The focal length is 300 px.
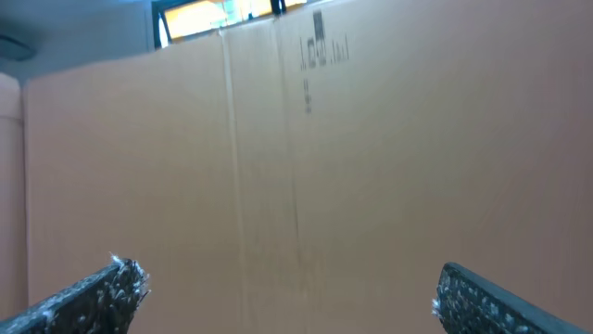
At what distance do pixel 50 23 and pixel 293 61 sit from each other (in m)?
2.83

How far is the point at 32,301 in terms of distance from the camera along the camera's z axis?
2.835 ft

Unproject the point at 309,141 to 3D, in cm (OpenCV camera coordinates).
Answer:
(3.4, -5.4, 67.0)

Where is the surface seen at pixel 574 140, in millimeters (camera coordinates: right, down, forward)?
(505, -45, 534)

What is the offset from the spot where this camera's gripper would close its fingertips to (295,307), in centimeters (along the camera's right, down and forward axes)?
(0.3, 27.4, 55.9)

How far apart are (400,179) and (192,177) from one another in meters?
0.49

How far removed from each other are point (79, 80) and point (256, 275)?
75.9 centimetres

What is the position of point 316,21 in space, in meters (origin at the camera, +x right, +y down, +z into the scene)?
(0.052, -0.330, 0.686)

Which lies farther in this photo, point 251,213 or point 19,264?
point 19,264

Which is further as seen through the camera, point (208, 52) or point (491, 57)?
point (208, 52)

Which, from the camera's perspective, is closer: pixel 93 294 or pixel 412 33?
pixel 93 294

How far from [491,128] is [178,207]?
0.71 metres

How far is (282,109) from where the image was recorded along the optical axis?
693 mm

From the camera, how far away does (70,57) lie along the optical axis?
2440 millimetres

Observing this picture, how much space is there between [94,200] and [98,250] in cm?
13.4

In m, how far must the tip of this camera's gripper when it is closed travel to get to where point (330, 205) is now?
0.56

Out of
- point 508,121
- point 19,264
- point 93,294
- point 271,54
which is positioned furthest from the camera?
point 19,264

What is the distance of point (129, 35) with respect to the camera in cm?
229.4

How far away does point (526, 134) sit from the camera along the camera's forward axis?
55.5 centimetres

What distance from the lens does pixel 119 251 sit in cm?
79.1

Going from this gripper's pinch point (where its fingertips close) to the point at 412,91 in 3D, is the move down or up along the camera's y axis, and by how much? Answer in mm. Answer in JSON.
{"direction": "up", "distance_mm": 188}

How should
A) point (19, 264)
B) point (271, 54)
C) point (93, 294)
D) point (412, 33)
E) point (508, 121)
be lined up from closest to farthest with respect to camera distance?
point (93, 294) < point (508, 121) < point (412, 33) < point (271, 54) < point (19, 264)

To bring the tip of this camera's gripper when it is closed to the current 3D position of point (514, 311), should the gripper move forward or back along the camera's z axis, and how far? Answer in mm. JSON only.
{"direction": "back", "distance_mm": 30}

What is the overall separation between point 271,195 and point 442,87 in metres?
0.42

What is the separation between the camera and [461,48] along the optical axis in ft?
1.96

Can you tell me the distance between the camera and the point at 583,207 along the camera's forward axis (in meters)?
0.53

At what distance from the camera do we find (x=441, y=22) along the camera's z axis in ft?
2.00
